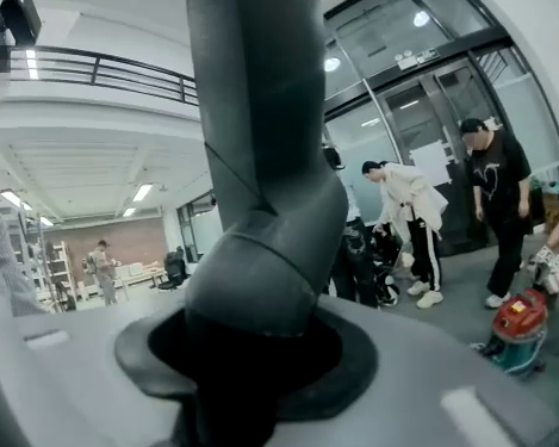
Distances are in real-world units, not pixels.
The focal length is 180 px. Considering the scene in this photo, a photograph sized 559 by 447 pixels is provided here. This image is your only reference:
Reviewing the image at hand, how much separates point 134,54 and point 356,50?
351.3cm

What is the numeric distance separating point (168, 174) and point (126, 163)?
1.04 m

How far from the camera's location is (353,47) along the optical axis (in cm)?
208.7

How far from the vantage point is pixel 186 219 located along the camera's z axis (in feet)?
14.97

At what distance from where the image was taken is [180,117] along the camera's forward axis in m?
1.81

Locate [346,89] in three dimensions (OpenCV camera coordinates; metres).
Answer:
(1.099, -1.987, 2.290)

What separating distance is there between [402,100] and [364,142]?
2.665ft

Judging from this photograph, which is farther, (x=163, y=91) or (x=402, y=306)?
(x=163, y=91)

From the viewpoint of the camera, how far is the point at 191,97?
217.8 cm

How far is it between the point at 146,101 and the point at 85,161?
158.0 centimetres

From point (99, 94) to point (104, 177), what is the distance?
6.493 feet

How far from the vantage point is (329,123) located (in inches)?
105.23

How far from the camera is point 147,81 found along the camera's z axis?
63.27 inches

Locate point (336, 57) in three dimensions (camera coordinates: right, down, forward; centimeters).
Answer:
(108.9, -272.2, 228.8)

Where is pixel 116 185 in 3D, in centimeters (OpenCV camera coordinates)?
(-331.1, -69.5, 272.5)

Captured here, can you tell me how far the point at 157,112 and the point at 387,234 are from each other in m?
3.42

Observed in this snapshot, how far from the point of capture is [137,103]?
50.79 inches

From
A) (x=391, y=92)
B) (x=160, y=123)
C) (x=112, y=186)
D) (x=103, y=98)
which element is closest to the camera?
(x=103, y=98)

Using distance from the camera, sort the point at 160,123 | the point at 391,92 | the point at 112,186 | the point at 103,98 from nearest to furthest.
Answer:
the point at 103,98
the point at 160,123
the point at 391,92
the point at 112,186

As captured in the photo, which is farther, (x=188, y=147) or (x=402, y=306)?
(x=188, y=147)

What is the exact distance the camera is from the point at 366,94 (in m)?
2.19

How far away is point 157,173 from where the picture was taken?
119.33 inches
